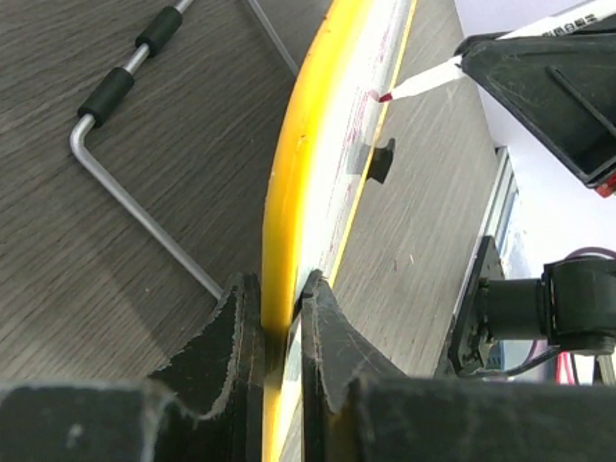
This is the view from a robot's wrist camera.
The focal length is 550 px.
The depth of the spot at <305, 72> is 84 millimeters.
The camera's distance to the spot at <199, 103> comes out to 260 millimeters.
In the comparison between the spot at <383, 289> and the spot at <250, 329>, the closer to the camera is the spot at <250, 329>.
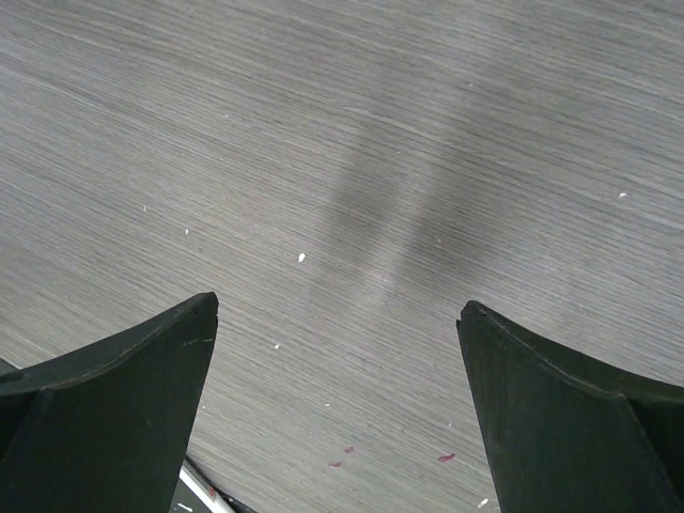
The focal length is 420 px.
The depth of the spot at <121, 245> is 288 millimeters.
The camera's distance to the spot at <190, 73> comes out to 252 millimeters.
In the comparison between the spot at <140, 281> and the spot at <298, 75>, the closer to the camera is the spot at <298, 75>.
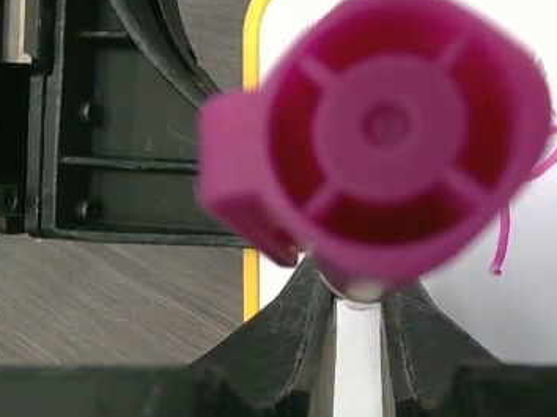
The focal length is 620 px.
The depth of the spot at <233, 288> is 305 millimeters.
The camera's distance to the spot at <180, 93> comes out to 195 millimeters.
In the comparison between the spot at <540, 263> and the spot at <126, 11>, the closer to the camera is the spot at <540, 263>.
